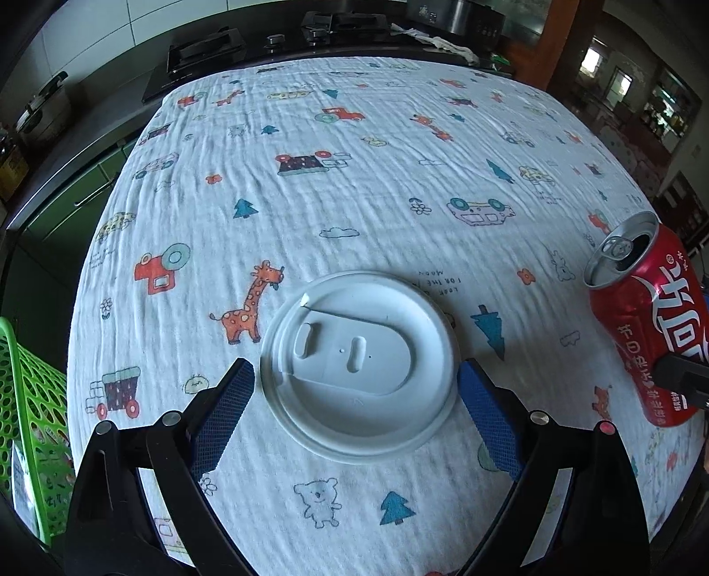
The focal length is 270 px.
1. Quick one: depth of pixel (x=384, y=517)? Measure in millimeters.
90 mm
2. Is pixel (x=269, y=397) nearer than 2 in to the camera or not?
no
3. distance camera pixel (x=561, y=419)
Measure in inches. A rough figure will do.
4 in
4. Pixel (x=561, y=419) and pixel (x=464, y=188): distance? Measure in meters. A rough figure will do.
0.17 m
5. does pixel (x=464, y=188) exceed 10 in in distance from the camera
no
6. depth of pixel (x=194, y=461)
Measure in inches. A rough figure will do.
2 in
